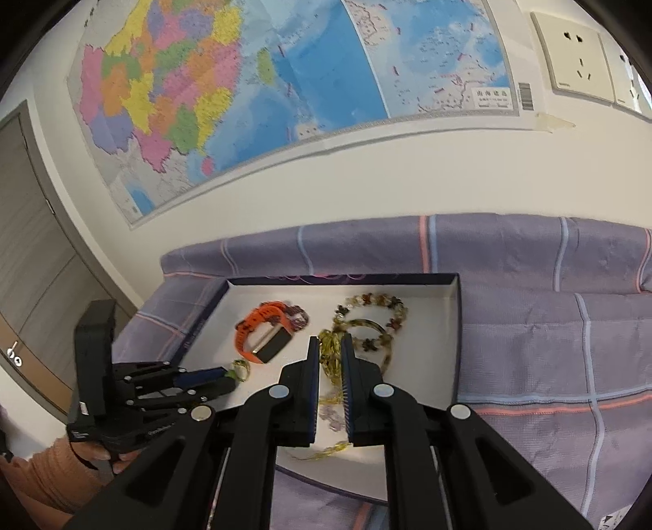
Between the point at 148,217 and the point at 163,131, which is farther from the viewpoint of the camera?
the point at 148,217

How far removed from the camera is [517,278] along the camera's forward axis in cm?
20.6

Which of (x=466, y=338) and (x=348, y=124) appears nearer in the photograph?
(x=466, y=338)

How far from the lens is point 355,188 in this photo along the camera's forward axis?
0.906 feet

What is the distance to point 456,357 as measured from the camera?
153mm

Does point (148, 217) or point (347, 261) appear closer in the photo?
point (347, 261)

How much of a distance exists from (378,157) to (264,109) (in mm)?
146

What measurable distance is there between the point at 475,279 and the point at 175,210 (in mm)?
539

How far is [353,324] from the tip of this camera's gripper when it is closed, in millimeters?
103

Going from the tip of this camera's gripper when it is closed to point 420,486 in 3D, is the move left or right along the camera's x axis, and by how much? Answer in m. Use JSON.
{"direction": "right", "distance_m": 0.020}

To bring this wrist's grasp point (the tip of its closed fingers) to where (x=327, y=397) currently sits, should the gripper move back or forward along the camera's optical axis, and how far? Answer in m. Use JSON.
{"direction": "forward", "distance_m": 0.062}

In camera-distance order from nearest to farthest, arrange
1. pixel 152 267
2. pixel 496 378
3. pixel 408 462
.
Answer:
pixel 408 462
pixel 496 378
pixel 152 267

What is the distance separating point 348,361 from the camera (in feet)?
0.323

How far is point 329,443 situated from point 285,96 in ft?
1.098

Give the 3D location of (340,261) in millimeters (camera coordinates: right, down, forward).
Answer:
(18, -26, 324)

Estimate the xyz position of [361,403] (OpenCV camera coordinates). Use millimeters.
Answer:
(11, 40, 76)

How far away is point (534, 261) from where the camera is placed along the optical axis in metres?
0.206

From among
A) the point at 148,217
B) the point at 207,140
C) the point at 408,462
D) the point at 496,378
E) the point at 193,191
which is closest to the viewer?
the point at 408,462

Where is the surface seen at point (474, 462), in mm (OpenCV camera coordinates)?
(37, 46, 43)

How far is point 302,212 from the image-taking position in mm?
330

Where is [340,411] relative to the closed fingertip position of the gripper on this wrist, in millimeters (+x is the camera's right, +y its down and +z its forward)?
(9, 67, 50)

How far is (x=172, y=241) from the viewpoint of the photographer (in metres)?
0.535

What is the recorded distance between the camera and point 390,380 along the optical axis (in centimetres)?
18.4

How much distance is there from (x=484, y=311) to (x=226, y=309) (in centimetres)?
31.2

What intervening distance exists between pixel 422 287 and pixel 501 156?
15.8 centimetres

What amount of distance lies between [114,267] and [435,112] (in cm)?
158.0

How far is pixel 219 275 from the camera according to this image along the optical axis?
0.465m
